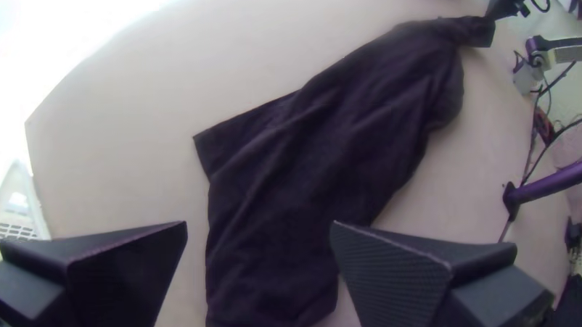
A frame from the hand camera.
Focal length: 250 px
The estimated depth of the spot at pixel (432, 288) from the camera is 4.9 cm.
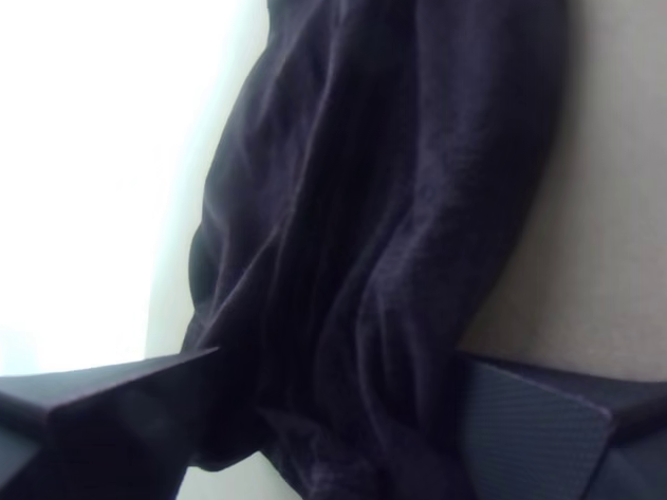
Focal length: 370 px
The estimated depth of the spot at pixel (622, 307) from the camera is 6.7 cm.
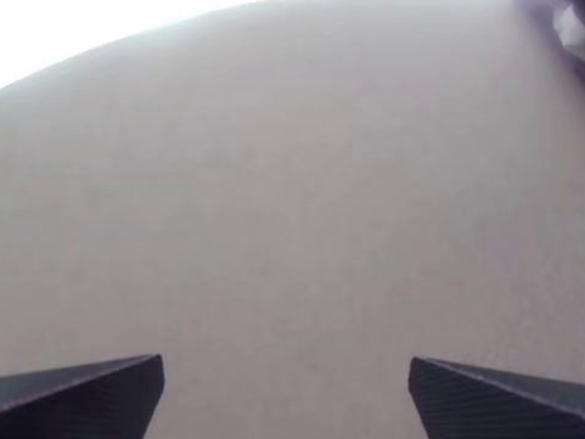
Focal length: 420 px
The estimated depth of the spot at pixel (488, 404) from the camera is 6.8 cm.
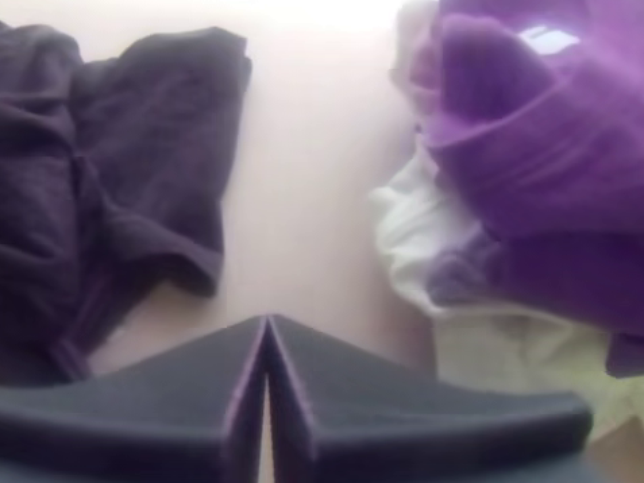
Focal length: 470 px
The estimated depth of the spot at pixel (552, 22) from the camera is 16.8 cm.
